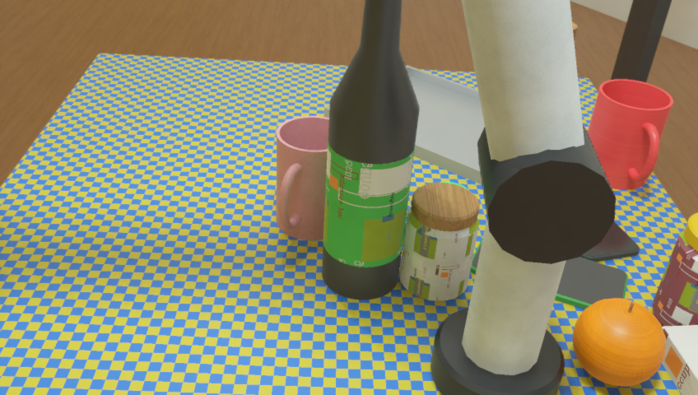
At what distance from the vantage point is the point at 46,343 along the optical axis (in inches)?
23.84

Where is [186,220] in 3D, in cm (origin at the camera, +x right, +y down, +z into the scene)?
(-17.4, 2.4, 76.4)

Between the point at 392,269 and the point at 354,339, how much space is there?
0.08m

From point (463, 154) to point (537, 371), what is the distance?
0.40 metres

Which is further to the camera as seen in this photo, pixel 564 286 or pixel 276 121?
pixel 276 121

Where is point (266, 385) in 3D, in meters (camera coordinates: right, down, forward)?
(-0.067, 0.153, 0.581)

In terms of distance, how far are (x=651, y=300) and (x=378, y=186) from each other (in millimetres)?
307

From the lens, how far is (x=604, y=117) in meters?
0.84

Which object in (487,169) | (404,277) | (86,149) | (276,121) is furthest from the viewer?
(276,121)

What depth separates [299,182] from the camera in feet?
2.33

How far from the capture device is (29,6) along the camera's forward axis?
3178 mm

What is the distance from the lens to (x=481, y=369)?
562 millimetres

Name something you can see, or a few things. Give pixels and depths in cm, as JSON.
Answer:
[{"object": "mug", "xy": [302, 176], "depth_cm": 70.4}]

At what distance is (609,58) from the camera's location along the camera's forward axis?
306.0cm

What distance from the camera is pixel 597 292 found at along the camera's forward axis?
0.69 m

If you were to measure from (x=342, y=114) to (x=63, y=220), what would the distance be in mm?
352

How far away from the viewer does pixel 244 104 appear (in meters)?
1.00

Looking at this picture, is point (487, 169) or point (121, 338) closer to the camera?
point (487, 169)
